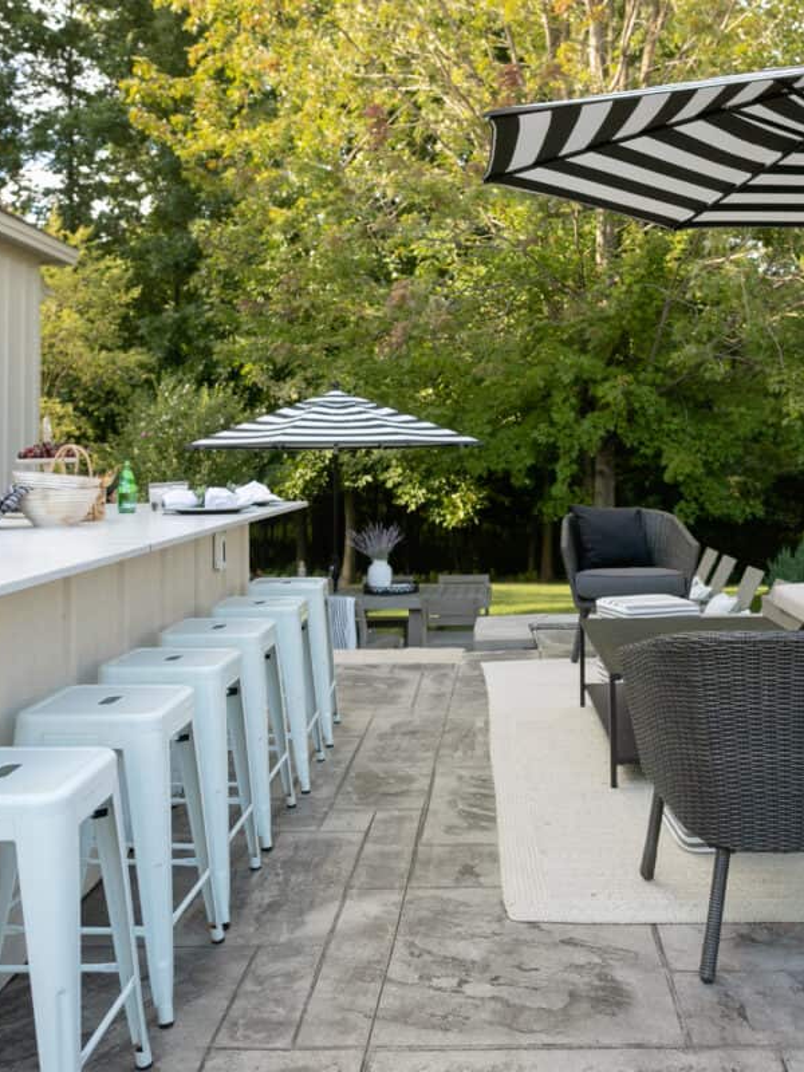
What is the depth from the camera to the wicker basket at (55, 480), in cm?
402.7
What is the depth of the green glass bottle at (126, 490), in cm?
500.4
